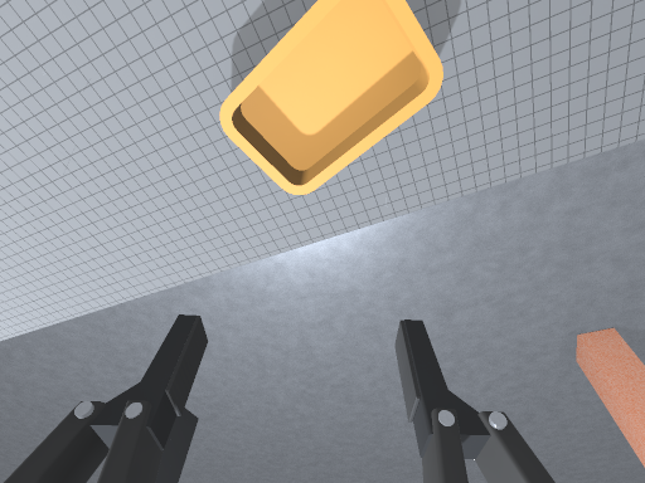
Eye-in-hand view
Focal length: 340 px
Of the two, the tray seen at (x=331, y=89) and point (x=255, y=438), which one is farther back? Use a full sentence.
Given the tray seen at (x=331, y=89) and point (x=255, y=438), the farther one from the lens is point (x=255, y=438).
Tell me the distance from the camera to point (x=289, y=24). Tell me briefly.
Point (x=289, y=24) has a depth from the camera of 177 millimeters.
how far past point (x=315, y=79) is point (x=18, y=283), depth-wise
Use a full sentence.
Behind point (x=315, y=79), at a greater camera distance, sits point (x=18, y=283), by 114 millimeters.
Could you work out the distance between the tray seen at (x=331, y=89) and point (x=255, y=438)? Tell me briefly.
The tray seen at (x=331, y=89) and point (x=255, y=438) are 2719 millimeters apart.
